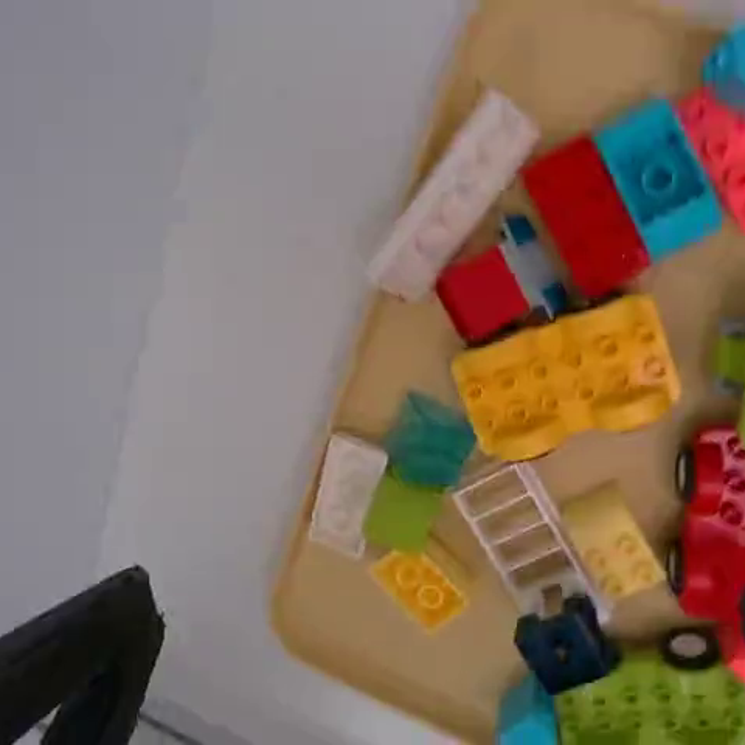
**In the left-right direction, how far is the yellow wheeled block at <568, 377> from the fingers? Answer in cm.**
Looks like 5.4 centimeters to the right.

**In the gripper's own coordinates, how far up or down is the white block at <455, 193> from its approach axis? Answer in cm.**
The up/down offset of the white block at <455, 193> from the tool axis, in the gripper frame, is 2.7 centimeters up.

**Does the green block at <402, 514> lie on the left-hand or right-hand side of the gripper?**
Easy: left.

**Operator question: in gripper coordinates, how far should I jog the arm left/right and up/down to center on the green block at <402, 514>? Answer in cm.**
The gripper should go 2.4 centimeters to the left and 12.7 centimeters down.

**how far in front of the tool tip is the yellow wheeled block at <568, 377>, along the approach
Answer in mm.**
Still 177 millimeters.

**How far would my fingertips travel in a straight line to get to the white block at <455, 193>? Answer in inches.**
Estimated at 8.4 inches.

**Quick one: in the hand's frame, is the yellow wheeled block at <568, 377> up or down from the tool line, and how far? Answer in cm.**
Move the gripper 4.8 centimeters down.

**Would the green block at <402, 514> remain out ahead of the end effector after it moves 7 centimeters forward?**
yes

